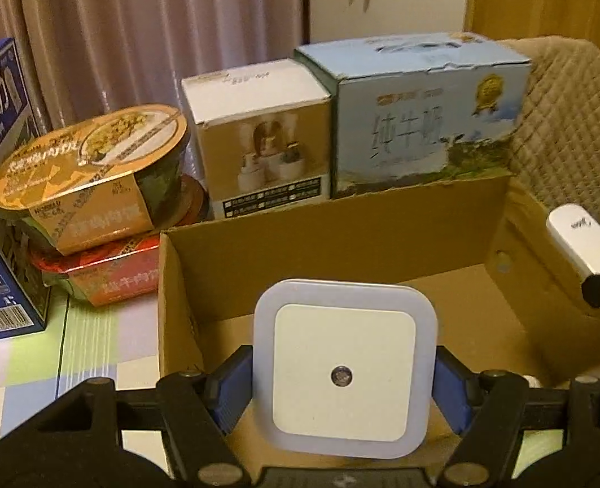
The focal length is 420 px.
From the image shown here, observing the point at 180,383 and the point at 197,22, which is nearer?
the point at 180,383

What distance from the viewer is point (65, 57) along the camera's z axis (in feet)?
3.417

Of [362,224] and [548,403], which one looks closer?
[548,403]

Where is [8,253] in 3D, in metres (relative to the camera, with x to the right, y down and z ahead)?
(-0.303, 0.008, 0.360)

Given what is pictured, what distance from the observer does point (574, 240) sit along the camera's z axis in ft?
0.645

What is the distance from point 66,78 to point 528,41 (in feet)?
4.010

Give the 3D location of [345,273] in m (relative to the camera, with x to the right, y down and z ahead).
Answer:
(0.044, 0.029, 0.411)

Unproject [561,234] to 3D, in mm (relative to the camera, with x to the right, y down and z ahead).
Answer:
(145, -6, 202)

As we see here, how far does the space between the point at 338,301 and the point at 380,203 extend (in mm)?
239

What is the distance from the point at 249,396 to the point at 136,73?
1.344 m

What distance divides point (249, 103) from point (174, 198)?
12.1cm

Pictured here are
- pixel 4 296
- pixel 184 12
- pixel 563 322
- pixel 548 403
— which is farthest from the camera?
pixel 184 12

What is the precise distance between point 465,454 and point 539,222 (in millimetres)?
339

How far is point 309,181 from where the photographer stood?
1.452ft

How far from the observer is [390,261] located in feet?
1.360

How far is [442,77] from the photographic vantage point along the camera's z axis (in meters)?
0.403

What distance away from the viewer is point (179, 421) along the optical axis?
79 millimetres

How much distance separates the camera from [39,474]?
0.053 meters

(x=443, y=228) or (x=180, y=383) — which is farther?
(x=443, y=228)

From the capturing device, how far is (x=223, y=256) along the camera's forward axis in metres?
0.358

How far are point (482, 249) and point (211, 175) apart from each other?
11.77 inches

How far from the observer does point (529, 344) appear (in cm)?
37.6

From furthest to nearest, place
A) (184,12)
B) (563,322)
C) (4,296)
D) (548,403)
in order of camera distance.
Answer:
1. (184,12)
2. (4,296)
3. (563,322)
4. (548,403)
